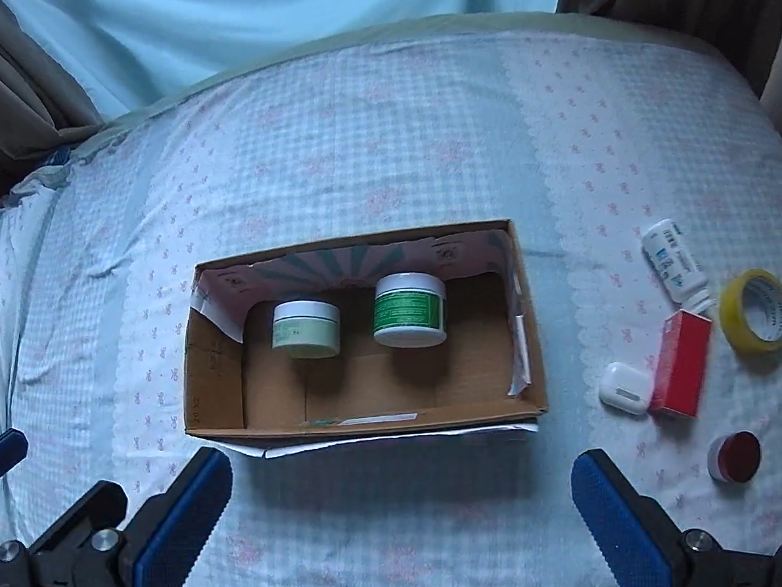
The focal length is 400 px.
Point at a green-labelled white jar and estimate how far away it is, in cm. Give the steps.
Location: (410, 311)
Edge pixels: (409, 273), (409, 348)
Size in pixels = 348 − 273 = 75 px
Physical size ≈ 7.1 cm
Depth = focal length × physical size ÷ size in pixels = 400 × 7.1 ÷ 75 = 37.9 cm
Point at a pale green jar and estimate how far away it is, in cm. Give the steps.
Location: (307, 328)
Edge pixels: (272, 329), (340, 329)
Size in pixels = 340 − 272 = 68 px
Physical size ≈ 6.6 cm
Depth = focal length × physical size ÷ size in pixels = 400 × 6.6 ÷ 68 = 38.8 cm
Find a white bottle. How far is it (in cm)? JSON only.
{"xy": [678, 265], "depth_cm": 33.9}
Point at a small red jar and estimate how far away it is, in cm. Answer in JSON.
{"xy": [735, 457], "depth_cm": 27.7}
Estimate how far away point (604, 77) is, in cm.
45.3
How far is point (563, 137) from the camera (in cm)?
43.9
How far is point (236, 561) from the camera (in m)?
0.376
